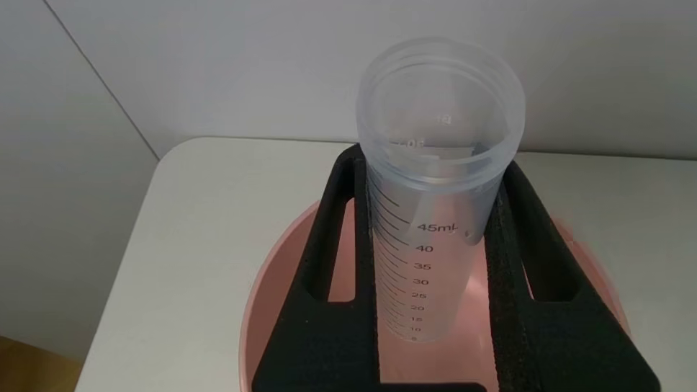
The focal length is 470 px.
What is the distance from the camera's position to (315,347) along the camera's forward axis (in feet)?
0.238

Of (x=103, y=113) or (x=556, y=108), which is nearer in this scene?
(x=556, y=108)

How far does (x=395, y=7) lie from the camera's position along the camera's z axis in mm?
214

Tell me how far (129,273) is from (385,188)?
0.223m

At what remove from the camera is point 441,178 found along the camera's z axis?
0.318 feet

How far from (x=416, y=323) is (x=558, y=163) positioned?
0.201 m

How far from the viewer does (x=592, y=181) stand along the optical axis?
11.44 inches

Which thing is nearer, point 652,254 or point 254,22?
point 254,22

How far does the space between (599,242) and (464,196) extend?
213mm

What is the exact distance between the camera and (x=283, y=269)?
0.203 m

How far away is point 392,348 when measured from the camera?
0.781ft

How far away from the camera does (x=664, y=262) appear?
0.261m

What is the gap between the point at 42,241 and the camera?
0.455 metres

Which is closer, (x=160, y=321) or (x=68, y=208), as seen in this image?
(x=160, y=321)

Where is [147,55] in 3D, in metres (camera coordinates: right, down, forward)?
(-0.105, -0.074, 0.250)

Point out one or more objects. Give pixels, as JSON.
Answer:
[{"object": "clear graduated tube", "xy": [433, 206]}]

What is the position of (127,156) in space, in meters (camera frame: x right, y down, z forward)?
(-0.152, -0.028, 0.332)

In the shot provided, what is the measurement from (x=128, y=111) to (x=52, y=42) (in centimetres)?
5.8
